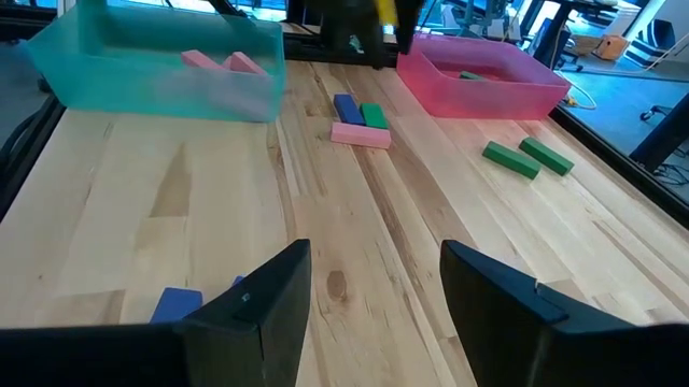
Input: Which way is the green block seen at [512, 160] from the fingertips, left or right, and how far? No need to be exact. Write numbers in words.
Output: twenty centimetres to the right
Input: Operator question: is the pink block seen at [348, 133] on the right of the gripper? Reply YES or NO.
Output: NO
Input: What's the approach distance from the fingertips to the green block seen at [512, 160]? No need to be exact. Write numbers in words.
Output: thirty-six centimetres
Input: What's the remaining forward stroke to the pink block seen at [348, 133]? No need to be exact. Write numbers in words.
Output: thirty-four centimetres
